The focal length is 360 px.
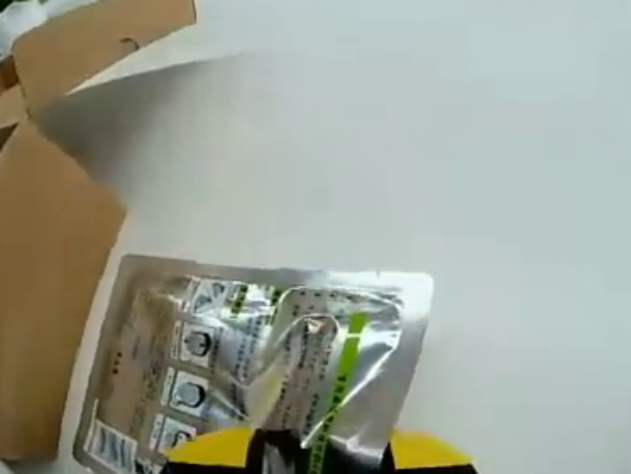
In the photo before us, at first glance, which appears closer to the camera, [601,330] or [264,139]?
[601,330]

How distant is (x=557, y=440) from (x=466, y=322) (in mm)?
67

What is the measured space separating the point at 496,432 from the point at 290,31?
0.964ft

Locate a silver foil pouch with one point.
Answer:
(261, 359)

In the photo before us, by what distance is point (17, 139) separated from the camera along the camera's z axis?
11.2 centimetres

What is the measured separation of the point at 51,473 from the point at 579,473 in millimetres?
270

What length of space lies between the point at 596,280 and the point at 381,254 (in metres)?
0.107

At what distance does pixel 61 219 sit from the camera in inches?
5.62

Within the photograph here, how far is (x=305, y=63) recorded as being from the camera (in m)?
0.227

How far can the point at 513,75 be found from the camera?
19.4 cm

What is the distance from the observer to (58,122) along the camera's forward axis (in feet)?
0.914

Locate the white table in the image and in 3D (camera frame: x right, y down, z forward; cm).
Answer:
(496, 165), at (9.2, -3.9, 16.5)

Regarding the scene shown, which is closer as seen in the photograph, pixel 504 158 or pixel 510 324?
pixel 510 324

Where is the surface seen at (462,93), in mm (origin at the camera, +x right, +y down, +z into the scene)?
(88, -88, 191)

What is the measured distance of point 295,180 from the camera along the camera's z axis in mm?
180

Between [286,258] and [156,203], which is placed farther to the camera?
[156,203]

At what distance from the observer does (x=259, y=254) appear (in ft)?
0.538

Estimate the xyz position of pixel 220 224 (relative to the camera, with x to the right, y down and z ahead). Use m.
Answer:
(-0.048, -0.007, 0.177)

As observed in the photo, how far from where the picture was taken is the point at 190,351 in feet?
0.468
